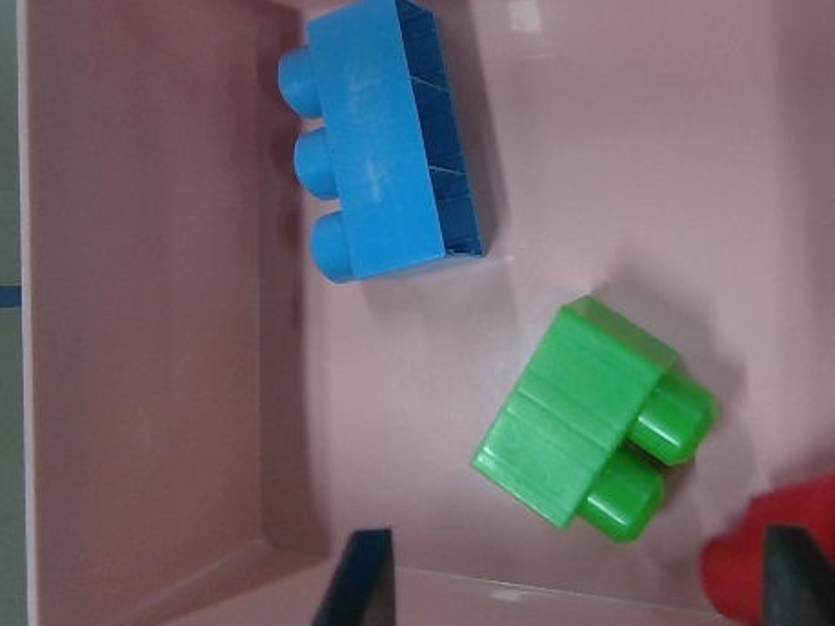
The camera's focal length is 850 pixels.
[request] If this image had been mistakenly mirrored left-to-right, on which side of the blue block at (386, 151) would the green studded plastic brick at (601, 397) appear, right or left?
a: right
b: left
[reply] b: left
[request] If a flashlight at the green studded plastic brick at (601, 397) were aimed straight at the blue block at (386, 151), which way across the photo would its beam point, left or right?
a: left
b: right
[reply] a: left
